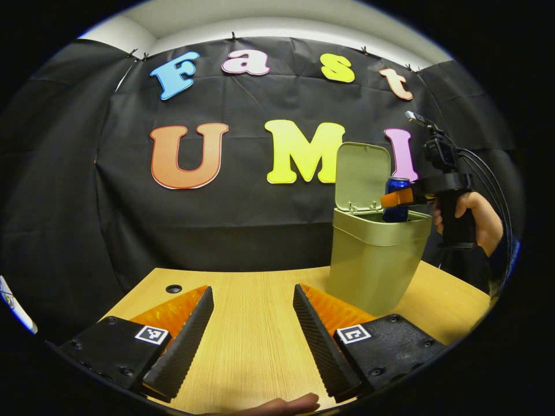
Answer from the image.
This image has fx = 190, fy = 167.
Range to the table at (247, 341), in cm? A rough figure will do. about 27 centimeters
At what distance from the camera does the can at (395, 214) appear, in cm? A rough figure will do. about 32 centimeters
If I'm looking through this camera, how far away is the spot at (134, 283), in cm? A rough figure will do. about 52 centimeters
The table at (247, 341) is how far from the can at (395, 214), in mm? about 412 millimeters
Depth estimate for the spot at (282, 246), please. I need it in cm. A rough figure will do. about 64 centimeters
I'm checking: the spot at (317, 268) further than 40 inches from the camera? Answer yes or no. no
